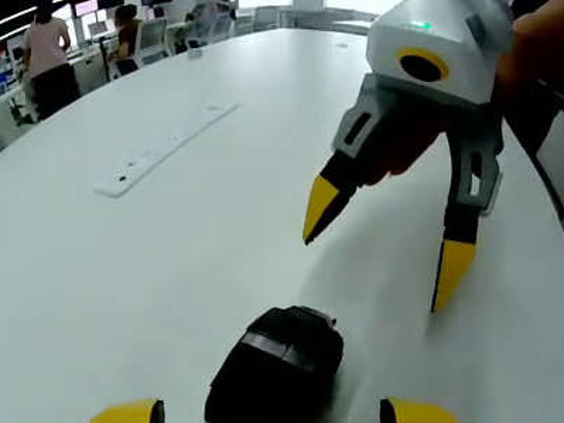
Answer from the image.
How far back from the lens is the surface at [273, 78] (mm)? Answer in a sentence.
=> In this image, the depth of the surface at [273, 78] is roughly 678 mm.
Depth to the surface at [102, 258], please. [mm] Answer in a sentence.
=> The range from the camera to the surface at [102, 258] is 255 mm.
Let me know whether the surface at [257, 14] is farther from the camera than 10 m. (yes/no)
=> no
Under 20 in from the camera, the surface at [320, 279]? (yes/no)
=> yes
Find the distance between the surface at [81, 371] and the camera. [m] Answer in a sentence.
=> From where the picture was taken, the surface at [81, 371] is about 0.167 m away.
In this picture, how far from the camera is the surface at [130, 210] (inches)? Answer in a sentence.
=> From where the picture was taken, the surface at [130, 210] is about 12.1 in away.
